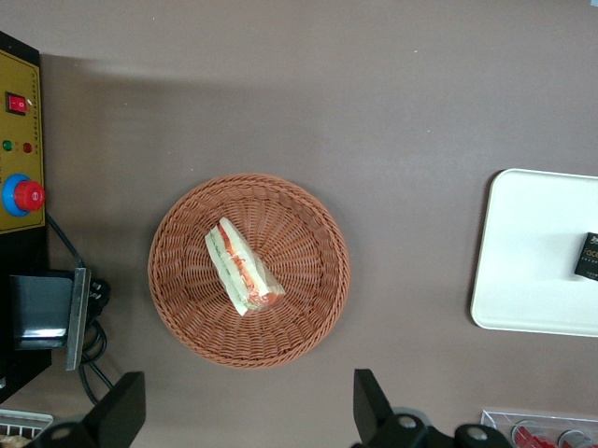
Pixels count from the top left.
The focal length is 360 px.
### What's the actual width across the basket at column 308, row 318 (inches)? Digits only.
12

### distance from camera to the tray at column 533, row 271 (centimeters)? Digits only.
60

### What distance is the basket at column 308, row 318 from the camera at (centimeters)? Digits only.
57

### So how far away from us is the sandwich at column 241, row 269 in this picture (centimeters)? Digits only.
49

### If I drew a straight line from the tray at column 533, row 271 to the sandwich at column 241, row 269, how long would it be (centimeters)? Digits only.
48

